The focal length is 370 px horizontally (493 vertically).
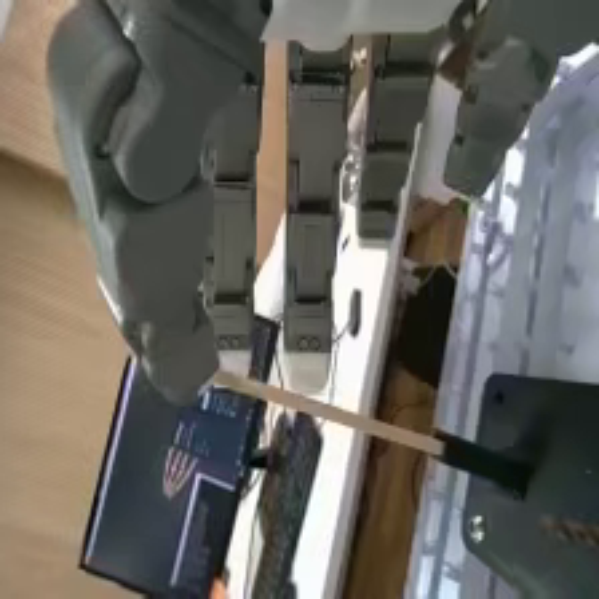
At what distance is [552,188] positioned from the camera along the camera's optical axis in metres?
0.214

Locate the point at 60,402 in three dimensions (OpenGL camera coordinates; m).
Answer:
(-1.537, -0.498, -2.296)

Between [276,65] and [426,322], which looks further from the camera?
[276,65]

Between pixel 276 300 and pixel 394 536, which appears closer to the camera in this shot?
pixel 276 300

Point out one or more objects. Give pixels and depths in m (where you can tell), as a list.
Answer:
- black plate (514,429): 0.175 m
- chopstick (327,413)

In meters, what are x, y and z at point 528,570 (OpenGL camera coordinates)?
(0.093, -0.085, -0.150)

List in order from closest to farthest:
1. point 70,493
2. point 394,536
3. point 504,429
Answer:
1. point 504,429
2. point 394,536
3. point 70,493

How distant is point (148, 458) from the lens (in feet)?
2.738

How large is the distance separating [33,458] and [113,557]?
1.906 metres

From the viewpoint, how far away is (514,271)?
0.704 ft

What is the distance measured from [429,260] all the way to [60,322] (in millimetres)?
2257

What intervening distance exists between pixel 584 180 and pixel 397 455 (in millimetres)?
1638

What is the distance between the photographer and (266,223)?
243.8 cm

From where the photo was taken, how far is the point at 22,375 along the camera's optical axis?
2.262 metres

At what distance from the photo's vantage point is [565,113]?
212mm

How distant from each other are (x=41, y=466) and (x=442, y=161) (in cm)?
265.4

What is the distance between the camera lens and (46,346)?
2.300 m

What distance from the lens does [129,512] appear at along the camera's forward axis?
0.830m
